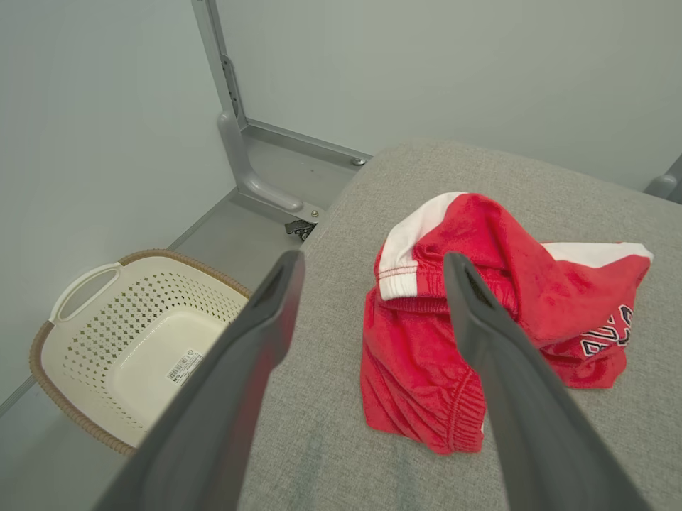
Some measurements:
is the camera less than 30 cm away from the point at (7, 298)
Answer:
no
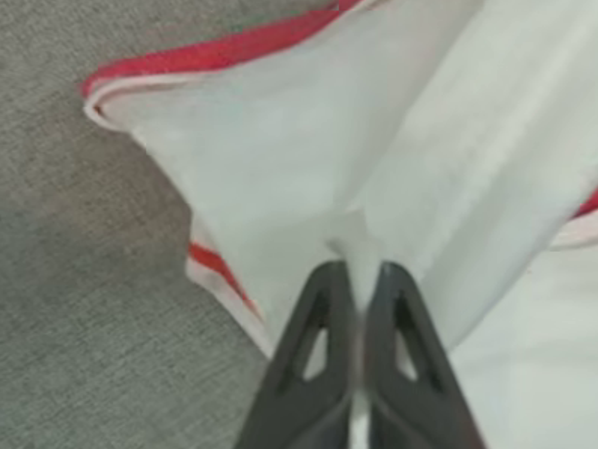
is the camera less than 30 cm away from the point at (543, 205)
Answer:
yes
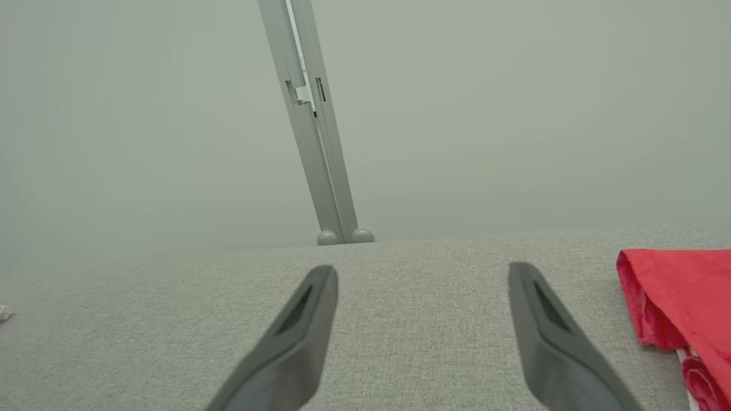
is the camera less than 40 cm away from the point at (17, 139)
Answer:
no
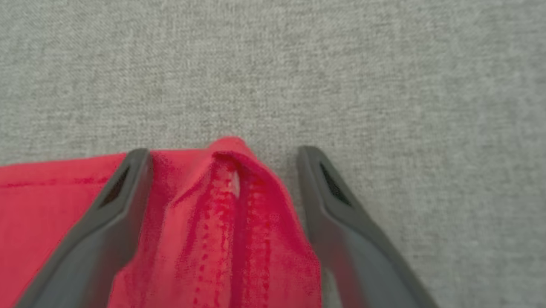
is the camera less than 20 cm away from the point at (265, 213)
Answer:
yes
